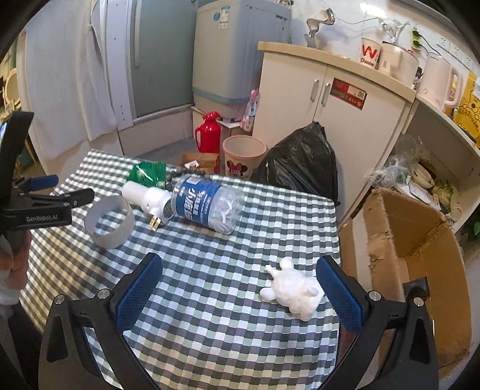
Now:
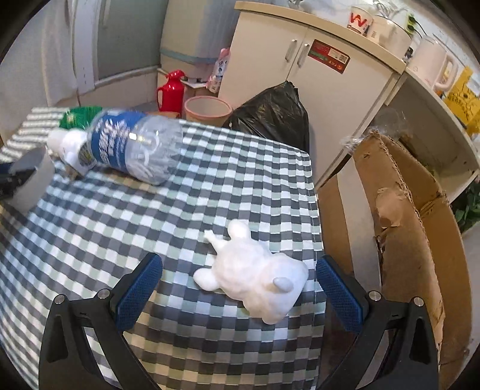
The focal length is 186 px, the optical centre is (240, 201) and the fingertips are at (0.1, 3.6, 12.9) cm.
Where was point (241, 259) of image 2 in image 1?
[289, 279]
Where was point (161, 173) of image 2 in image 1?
[231, 226]
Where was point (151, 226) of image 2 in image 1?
[229, 263]
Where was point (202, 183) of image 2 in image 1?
[259, 232]
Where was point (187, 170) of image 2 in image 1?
[247, 222]
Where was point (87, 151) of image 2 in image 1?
[170, 208]
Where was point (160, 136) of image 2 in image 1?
[232, 202]
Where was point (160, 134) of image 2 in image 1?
[233, 201]
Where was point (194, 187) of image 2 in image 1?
[254, 235]
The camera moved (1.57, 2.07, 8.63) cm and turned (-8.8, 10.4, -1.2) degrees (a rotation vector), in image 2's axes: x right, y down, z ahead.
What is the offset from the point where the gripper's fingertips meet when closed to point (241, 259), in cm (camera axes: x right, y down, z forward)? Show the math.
Match in image 1: (289, 279)
Lens distortion: too large to triangulate
Depth by eye ≈ 10.9 cm
Right of the camera = (x - centre x) × depth / focal length = (241 - 240) × 10.9 / 186 = 0.1 cm
Down from the camera = (y - centre y) × depth / focal length = (259 - 201) × 10.9 / 186 = 3.4 cm
Offset = (right, down, depth) - fingertips = (0.1, 3.4, 10.9) - (0.1, 3.6, 12.9) = (0.0, -0.2, -2.0) cm
Is that point where the fingertips would close? yes
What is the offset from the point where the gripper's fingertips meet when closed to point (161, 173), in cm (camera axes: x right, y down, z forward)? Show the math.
Match in image 1: (231, 226)
Lens distortion: too large to triangulate
Depth by eye ≈ 15.3 cm
Right of the camera ≈ -7.0 cm
Down from the camera ≈ -2.5 cm
Offset = (right, down, depth) - fingertips = (-7.0, -2.5, 15.3) - (0.1, 3.6, 12.9) = (-7.1, -6.1, 2.4) cm
Is that point where the fingertips would close? no
